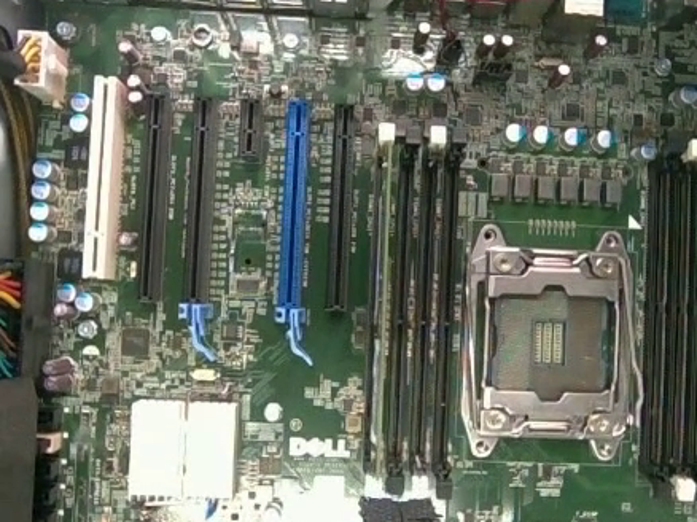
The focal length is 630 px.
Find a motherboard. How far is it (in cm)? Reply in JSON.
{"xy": [412, 255], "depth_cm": 28.0}
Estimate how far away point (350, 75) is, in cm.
28.3
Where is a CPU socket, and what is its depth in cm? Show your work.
Pixel: (551, 357)
Edge pixels: (549, 437), (554, 250)
Size in pixels = √((554 - 549)² + (437 - 250)²) = 187 px
Real size ≈ 8.3 cm
Distance = focal length · real size / size in pixels = 630 · 8.3 / 187 = 28.0 cm
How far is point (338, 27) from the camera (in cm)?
28.4
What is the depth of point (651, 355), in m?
0.281
